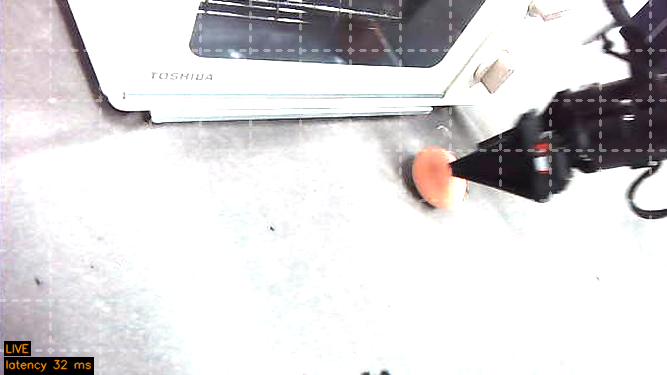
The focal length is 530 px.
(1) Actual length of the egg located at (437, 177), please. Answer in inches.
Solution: 2.3
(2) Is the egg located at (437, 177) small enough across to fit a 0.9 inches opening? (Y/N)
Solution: N.
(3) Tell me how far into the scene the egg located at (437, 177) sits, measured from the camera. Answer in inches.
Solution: 18.1
